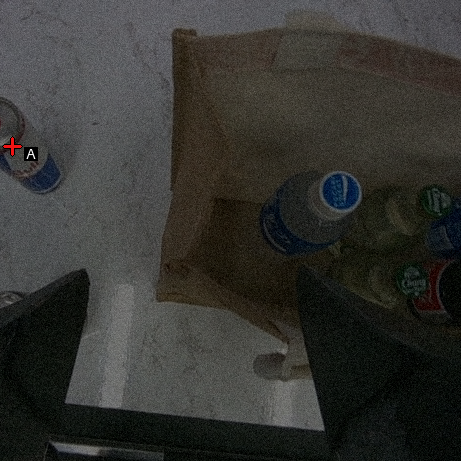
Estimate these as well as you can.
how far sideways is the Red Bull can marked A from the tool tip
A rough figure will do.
16cm to the left.
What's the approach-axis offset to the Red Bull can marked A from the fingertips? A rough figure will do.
19cm.
